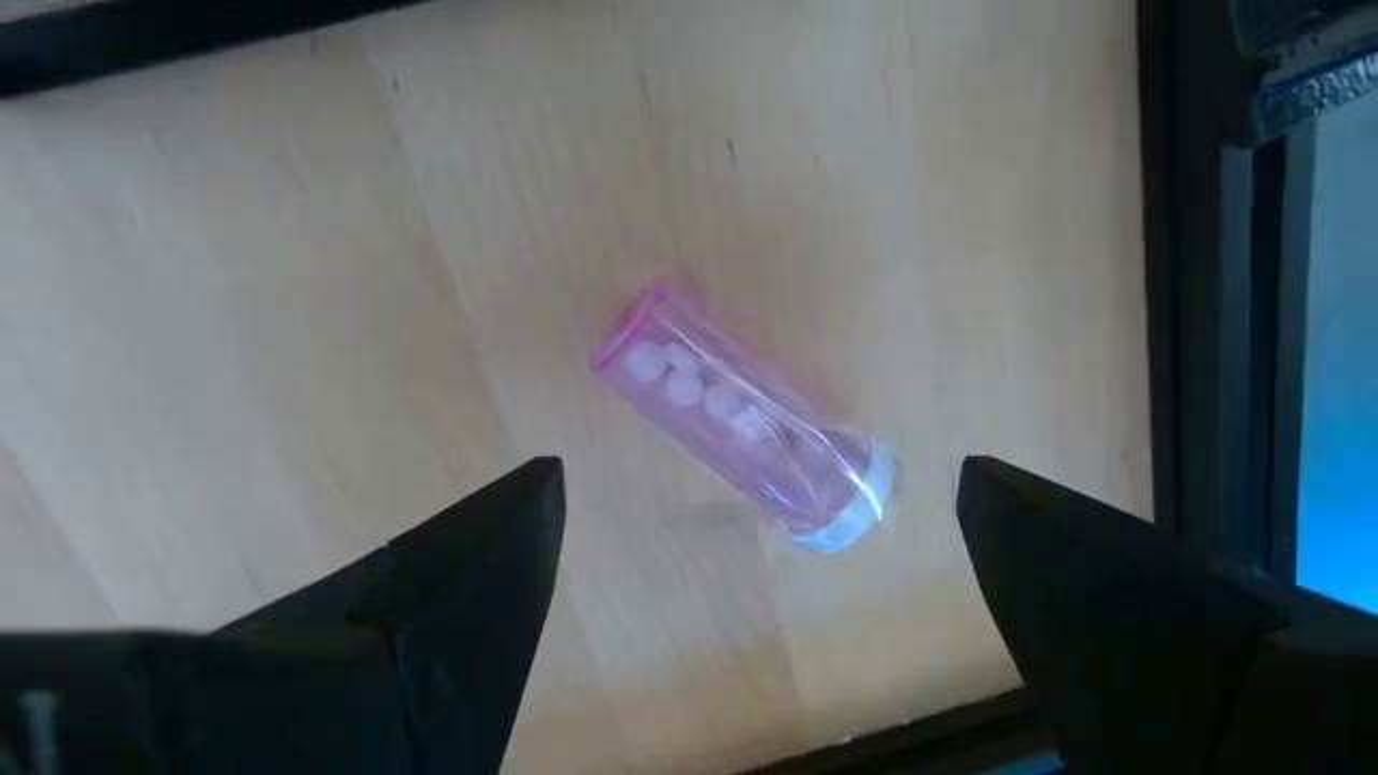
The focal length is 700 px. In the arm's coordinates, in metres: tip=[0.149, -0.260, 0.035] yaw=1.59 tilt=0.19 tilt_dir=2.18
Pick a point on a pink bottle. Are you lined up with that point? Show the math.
Pink bottle: pixel (810, 466)
Spot straight below the gripper: (702, 413)
Offset right in the image ≈ 0.026 m
Offset up in the image ≈ -0.013 m
Image right, in the arm's axes = (cos(yaw), sin(yaw)) = (cos(1.59), sin(1.59)) = (-0.019, 1.000)
Image up, in the arm's axes = (-sin(yaw), cos(yaw)) = (-1.000, -0.019)
Move = offset right * image right + offset up * image up = 0.026 * (-0.019, 1.000) + (-0.013) * (-1.000, -0.019) = (0.013, 0.026) m
Target = tip + move = (0.149, -0.260) + (0.013, 0.026) = (0.162, -0.234) m
Length of the move = sqrt(0.013^2 + 0.026^2) = 0.029 m
Lined up (within 0.02 m)? 0.029 >= 0.02, so no
